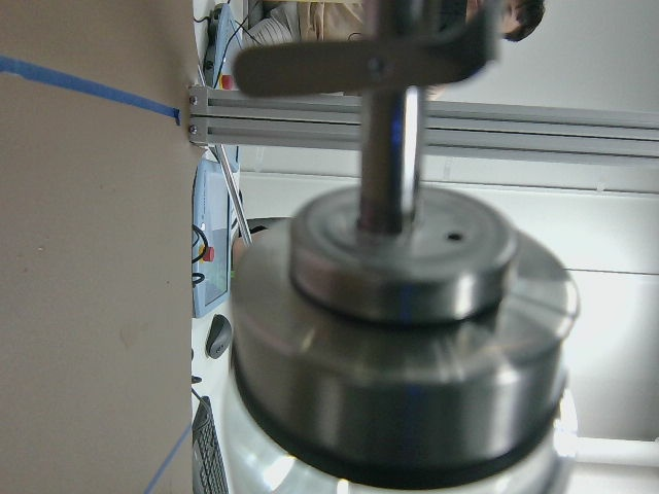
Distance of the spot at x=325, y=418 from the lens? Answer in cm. 12
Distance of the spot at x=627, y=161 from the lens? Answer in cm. 54
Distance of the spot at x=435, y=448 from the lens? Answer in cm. 12
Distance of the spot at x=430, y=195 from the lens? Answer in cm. 16
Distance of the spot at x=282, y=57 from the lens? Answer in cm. 11
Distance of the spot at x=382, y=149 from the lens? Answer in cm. 12
